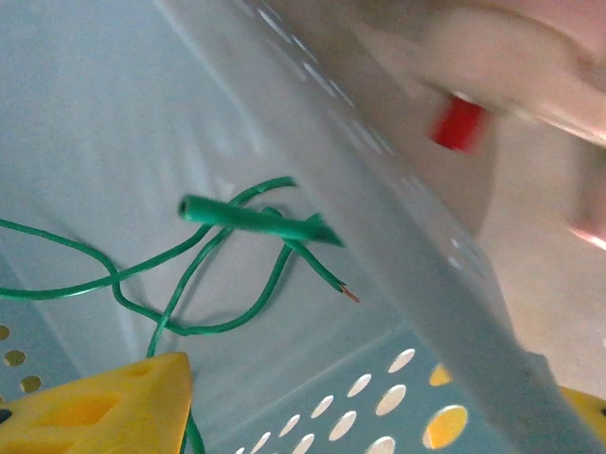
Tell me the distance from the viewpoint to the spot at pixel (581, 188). The depth is 8.9 cm.
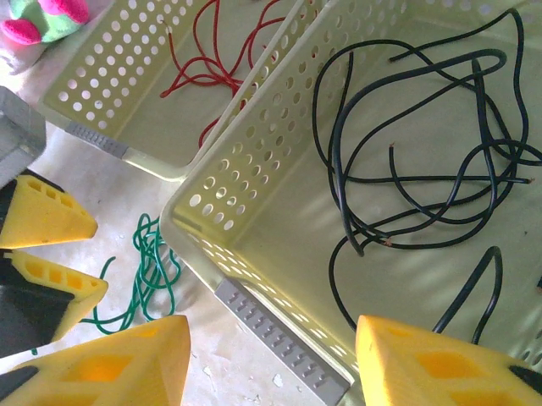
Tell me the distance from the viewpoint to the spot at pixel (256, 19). The depth is 36.9 cm.
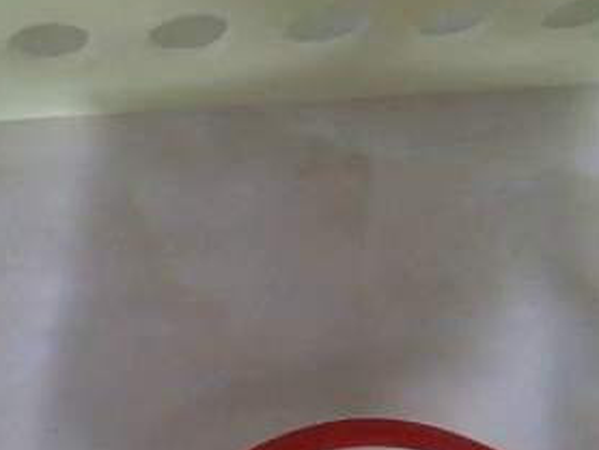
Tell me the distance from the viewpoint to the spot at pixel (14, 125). The depth is 10.7 cm.
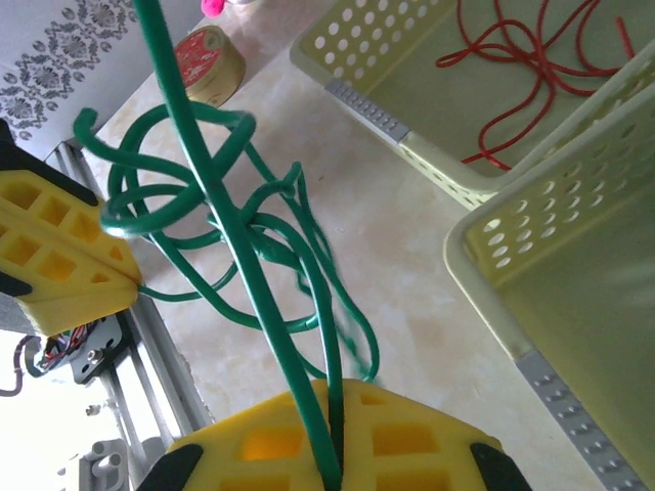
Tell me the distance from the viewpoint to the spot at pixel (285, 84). The depth is 42.3 cm.
